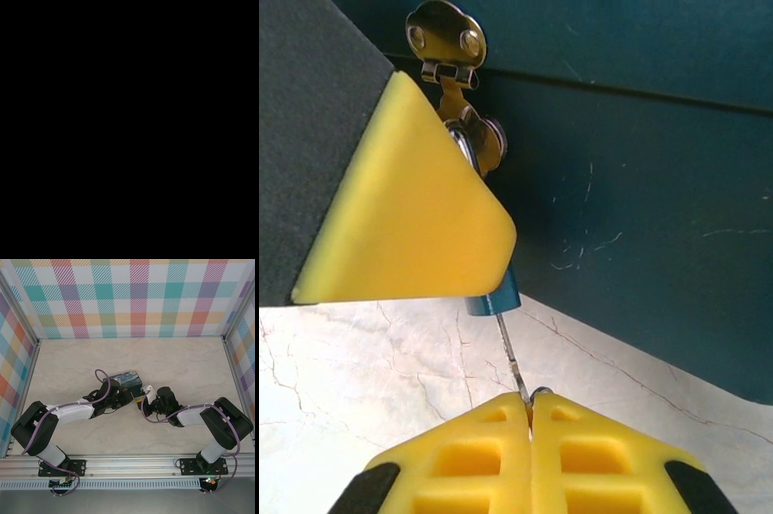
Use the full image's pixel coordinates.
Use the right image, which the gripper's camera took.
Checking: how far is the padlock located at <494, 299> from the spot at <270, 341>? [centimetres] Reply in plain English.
Straight-line distance, the padlock located at <494, 299> to the spot at <270, 341>: 16.7 cm.
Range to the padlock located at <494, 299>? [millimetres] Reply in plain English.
Relative to the camera, the padlock located at <494, 299> sits at a depth of 90 mm.
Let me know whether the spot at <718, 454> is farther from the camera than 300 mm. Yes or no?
no
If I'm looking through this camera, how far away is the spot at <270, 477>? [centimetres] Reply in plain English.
In this image, the depth of the spot at <270, 477> is roughly 16.6 cm.
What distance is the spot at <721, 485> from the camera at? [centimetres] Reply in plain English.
Relative to the camera, the spot at <721, 485> sits at a depth of 12.1 cm.
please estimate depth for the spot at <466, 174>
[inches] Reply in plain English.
The distance between the lens and the spot at <466, 174> is 2.7 in.
